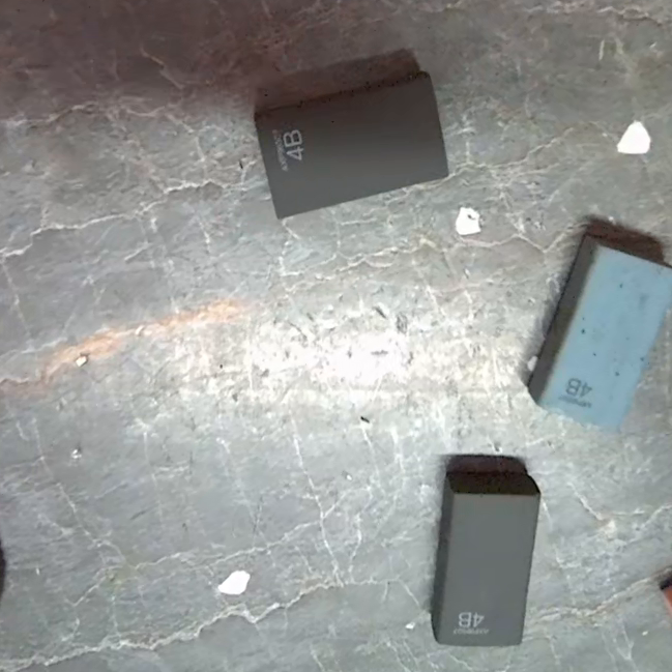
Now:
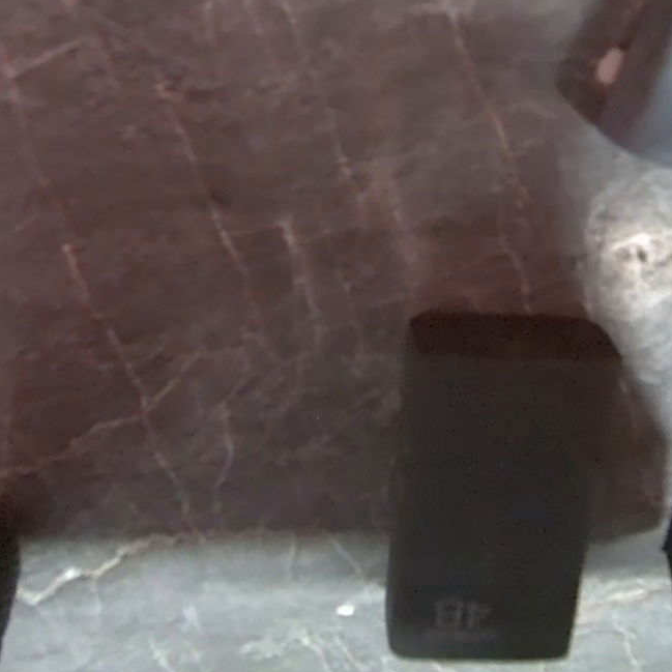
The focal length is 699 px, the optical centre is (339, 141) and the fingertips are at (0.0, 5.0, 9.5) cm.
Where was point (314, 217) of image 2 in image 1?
[405, 427]
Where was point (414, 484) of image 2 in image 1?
[450, 553]
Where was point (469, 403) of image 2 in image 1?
[474, 515]
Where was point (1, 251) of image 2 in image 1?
[266, 443]
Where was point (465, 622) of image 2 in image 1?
[473, 624]
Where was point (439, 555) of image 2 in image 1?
[460, 590]
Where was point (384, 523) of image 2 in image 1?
[431, 576]
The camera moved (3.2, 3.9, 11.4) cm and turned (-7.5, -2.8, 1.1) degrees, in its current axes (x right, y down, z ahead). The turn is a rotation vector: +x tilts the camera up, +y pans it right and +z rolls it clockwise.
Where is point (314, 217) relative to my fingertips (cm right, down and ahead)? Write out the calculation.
Same point in image 1: (405, 427)
Lens distortion: small
Corrected for the turn = (405, 427) rotated by (7.5, 2.8, -1.1) degrees = (441, 325)
Parallax in x = 441 − 314 = 127 px
Pixels from centre = 441 − 339 = 102 px
Depth = (focal length × move right − pixels from centre × move ahead) / parallax = (699 × 3.2 − 102 × 11.4) / 127 = (2236.8 − 1162.8) / 127 = 1074 / 127 = 8.5 cm
Right of the camera = (x − centre x) × depth / focal length = (314 − 339) × 8.5 / 699 = -0.3 cm
Down from the camera = (y − centre y) × depth / focal length = (217 − 141) × 8.5 / 699 = 0.9 cm
Offset = (right, down, depth) − fingertips = (-0.3, 0.9, 8.5) − (0.0, 5.0, 9.5) = (-0.3, -4.1, -1.0) cm
Is that point where the fingertips would close? no
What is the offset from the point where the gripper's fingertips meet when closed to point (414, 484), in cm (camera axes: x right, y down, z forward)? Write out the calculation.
Same point in image 1: (450, 553)
Lens distortion: small
Corrected for the turn = (450, 553) rotated by (7.5, 2.8, -1.1) degrees = (484, 439)
Parallax in x = 484 − 414 = 70 px
Pixels from centre = 484 − 339 = 145 px
Depth = (focal length × move right − pixels from centre × move ahead) / parallax = (699 × 3.2 − 145 × 11.4) / 70 = (2236.8 − 1653) / 70 = 583.8 / 70 = 8.3 cm
Right of the camera ≈ 0.9 cm
Down from the camera ≈ 3.8 cm
Offset = (right, down, depth) − fingertips = (0.9, 3.8, 8.3) − (0.0, 5.0, 9.5) = (0.9, -1.2, -1.2) cm
Is that point where the fingertips would close? maybe
